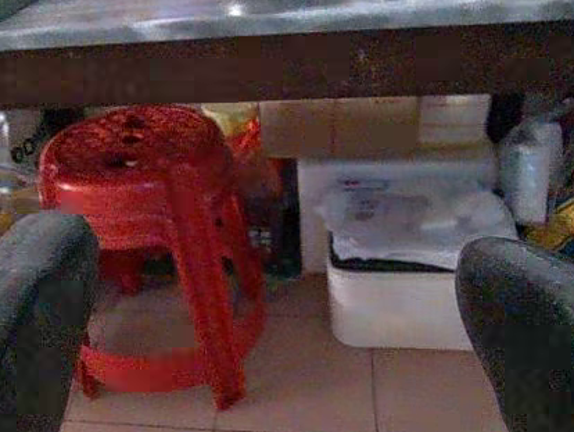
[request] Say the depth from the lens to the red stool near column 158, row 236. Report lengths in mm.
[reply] 805 millimeters.
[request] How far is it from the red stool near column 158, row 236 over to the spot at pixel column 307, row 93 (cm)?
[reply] Somewhere around 34.7 centimeters.
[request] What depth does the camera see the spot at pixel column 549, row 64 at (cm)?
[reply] Around 54.6 centimeters.
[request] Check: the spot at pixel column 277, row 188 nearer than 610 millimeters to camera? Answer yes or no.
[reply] no
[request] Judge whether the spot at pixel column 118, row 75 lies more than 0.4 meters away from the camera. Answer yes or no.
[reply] yes
